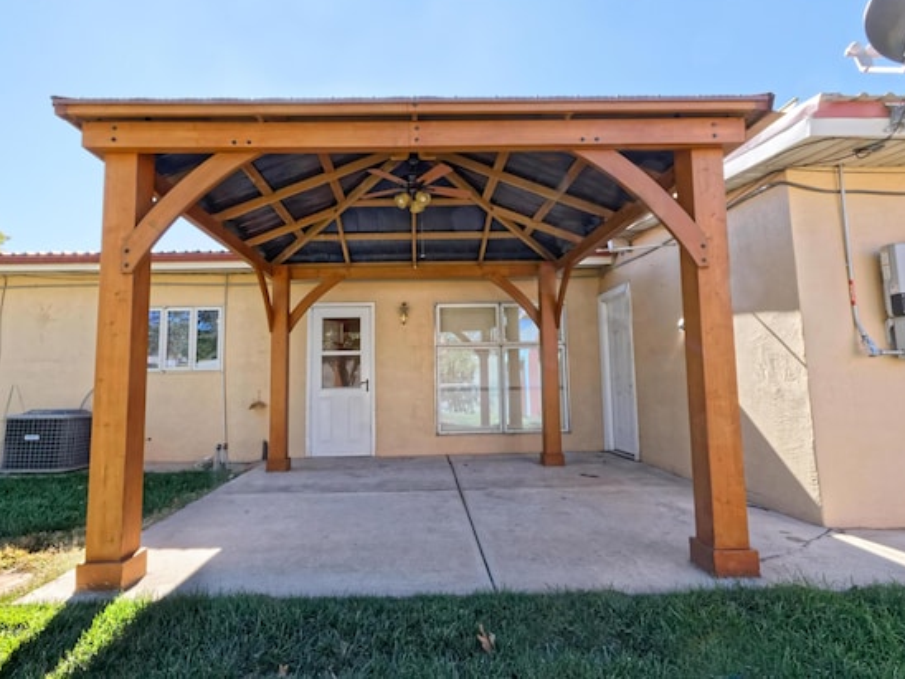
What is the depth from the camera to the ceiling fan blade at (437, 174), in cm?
386.0
